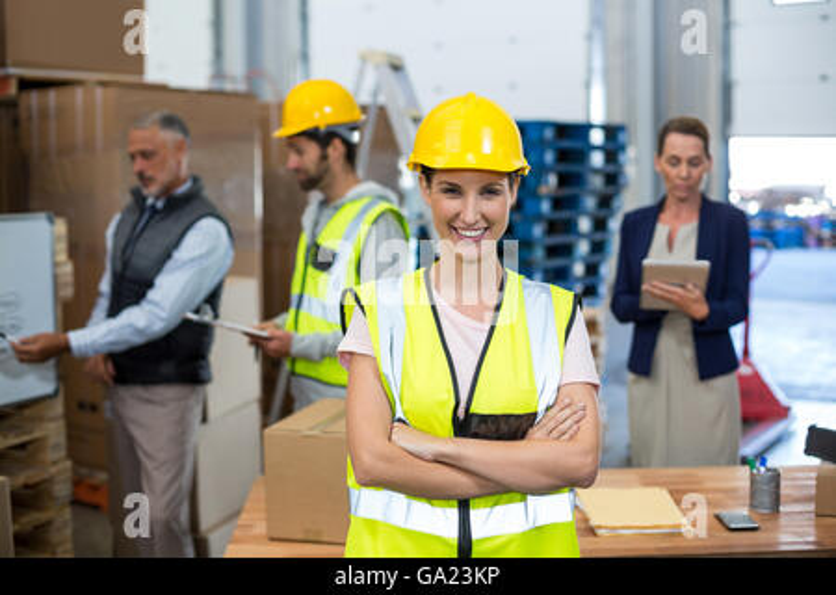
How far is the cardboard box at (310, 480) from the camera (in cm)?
248.6
